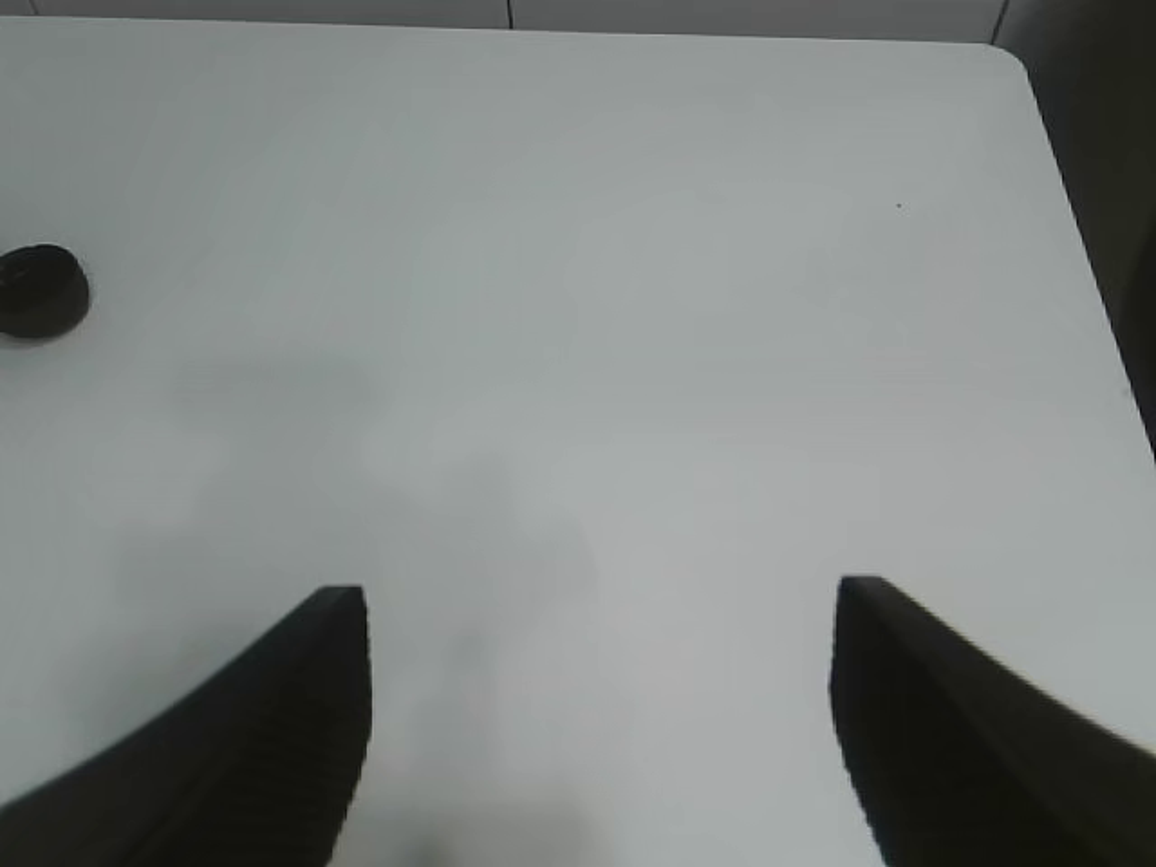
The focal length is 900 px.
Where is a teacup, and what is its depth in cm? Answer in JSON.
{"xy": [40, 291], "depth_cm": 42.7}
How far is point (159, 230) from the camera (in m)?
0.48
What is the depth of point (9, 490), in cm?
38.7
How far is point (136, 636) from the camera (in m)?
0.35
